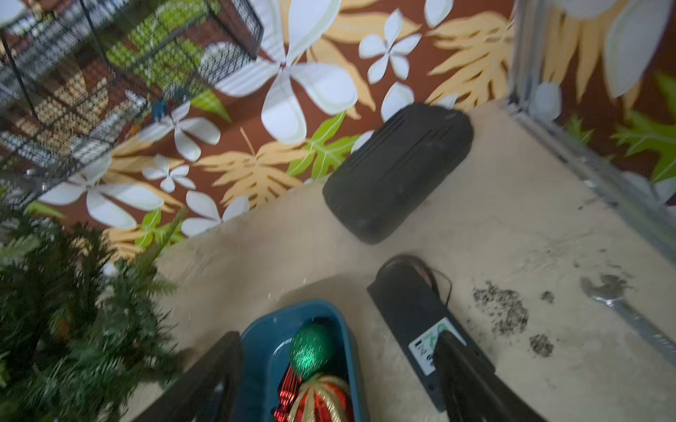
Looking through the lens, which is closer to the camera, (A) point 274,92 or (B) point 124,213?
(A) point 274,92

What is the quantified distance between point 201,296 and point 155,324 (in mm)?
287

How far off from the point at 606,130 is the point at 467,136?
0.184 m

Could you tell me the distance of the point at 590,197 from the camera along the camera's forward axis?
0.289m

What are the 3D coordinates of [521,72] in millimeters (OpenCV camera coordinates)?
(325, -226, 416)

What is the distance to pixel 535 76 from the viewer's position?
1.363ft

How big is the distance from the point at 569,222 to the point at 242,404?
44.8cm

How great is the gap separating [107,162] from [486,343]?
708 mm

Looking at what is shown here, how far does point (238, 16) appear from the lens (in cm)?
33.7

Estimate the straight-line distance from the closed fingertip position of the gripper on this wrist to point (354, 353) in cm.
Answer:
19.7

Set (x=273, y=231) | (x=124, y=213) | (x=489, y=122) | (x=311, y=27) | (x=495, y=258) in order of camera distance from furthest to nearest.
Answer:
(x=124, y=213) > (x=273, y=231) > (x=489, y=122) > (x=311, y=27) > (x=495, y=258)

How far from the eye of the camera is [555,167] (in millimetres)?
327

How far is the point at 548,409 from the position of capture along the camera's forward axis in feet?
0.699

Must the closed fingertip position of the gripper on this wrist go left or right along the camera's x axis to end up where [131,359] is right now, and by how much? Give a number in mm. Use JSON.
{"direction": "left", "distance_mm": 186}

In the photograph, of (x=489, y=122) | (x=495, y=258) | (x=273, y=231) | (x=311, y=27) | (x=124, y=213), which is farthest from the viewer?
(x=124, y=213)

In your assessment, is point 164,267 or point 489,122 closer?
point 489,122

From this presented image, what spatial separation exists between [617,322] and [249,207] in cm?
63.5

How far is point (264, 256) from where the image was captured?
0.479 meters

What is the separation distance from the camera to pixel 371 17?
0.360m

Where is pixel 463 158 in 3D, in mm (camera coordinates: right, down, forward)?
(208, -79, 389)

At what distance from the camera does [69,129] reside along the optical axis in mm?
419

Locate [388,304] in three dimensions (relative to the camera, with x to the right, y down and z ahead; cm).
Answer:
(6.4, 10.9, 29.4)

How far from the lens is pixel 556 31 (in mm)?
355

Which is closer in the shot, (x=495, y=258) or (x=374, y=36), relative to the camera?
(x=495, y=258)

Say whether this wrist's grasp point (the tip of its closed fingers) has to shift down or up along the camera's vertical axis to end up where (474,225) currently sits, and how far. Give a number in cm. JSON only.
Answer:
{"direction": "up", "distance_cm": 3.0}

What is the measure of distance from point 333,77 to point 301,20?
9.1 centimetres

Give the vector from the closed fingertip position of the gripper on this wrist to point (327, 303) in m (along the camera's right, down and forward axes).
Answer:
(-0.012, 0.055, 0.193)
